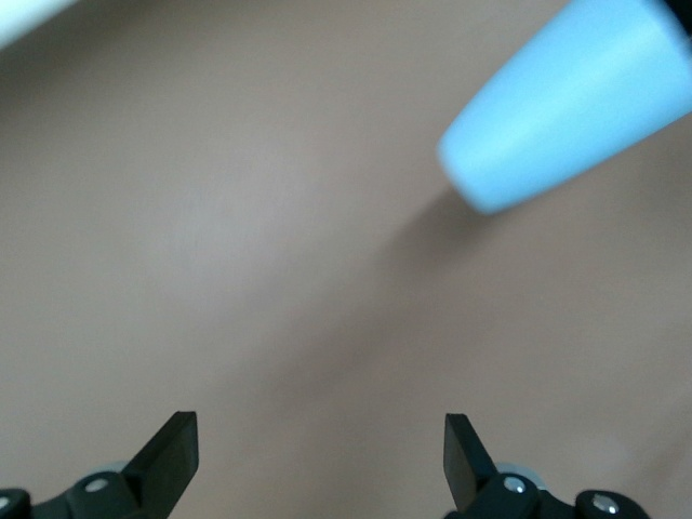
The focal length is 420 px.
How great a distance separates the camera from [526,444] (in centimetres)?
57.6

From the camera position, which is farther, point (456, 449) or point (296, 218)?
point (296, 218)

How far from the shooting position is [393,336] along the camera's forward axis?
549 millimetres

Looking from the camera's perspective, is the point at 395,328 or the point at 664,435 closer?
the point at 395,328

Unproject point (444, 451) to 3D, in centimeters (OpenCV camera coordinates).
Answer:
(3.7, 7.2, 15.9)

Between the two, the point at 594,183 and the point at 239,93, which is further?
the point at 594,183

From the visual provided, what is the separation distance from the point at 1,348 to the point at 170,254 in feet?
0.71

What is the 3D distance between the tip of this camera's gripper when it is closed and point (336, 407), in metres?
0.39

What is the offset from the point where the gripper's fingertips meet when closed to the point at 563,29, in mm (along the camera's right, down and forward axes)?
(121, -184, 51)

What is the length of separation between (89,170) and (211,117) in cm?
15.6

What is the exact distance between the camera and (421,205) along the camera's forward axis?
55.1cm

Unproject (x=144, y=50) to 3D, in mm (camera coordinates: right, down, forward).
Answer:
(-247, -257, 500)

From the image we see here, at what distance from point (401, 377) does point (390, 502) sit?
0.17m

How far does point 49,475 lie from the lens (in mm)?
490

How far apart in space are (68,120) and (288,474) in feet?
1.66

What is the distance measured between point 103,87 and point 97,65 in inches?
1.02

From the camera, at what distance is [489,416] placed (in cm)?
56.8

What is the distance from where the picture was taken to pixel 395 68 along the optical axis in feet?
1.77

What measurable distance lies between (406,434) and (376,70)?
0.48m

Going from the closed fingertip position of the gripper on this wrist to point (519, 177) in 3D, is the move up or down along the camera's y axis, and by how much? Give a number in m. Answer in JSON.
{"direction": "up", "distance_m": 0.110}

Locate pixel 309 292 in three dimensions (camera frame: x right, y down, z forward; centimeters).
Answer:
(-5.0, 3.6, 53.2)

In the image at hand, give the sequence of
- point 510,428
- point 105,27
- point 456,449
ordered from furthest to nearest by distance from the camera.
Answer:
point 510,428
point 105,27
point 456,449

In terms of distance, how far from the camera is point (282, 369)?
529 mm

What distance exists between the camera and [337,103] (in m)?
0.53

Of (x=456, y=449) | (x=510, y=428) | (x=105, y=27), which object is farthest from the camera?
(x=510, y=428)

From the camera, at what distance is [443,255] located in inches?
21.92

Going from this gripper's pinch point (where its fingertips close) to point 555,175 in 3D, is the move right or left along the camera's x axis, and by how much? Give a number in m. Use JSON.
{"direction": "right", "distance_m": 0.128}
